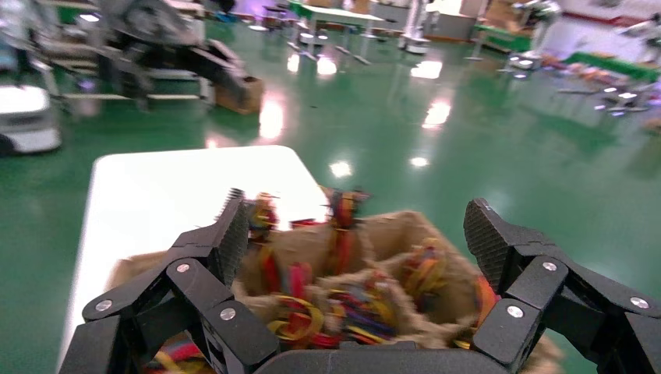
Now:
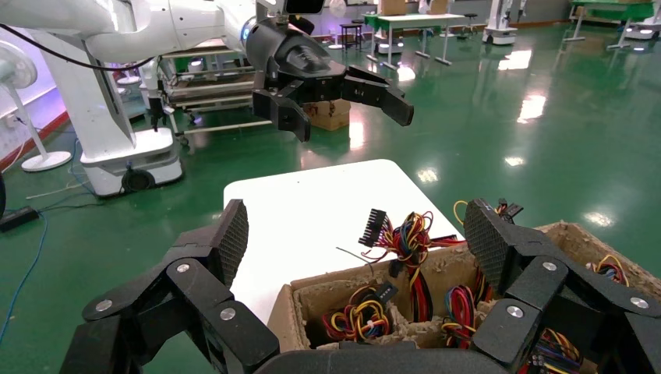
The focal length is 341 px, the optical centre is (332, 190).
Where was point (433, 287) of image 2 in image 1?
[285, 265]
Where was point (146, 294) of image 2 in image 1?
on the gripper
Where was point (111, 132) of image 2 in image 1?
out of view
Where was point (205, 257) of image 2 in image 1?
on the gripper
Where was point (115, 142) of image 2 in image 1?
out of view
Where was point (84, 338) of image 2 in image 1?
on the gripper
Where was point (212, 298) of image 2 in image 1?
on the gripper
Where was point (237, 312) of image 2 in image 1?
on the gripper
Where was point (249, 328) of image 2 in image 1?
on the gripper
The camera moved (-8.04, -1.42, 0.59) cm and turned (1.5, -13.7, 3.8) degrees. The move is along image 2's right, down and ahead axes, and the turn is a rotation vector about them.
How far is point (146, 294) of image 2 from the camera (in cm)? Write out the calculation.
Same point in image 1: it moves with the camera, so can't triangulate
Estimated depth ≈ 9.2 cm
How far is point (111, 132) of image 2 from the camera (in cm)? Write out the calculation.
Same point in image 1: out of view, so can't triangulate
Estimated depth ≈ 190.3 cm
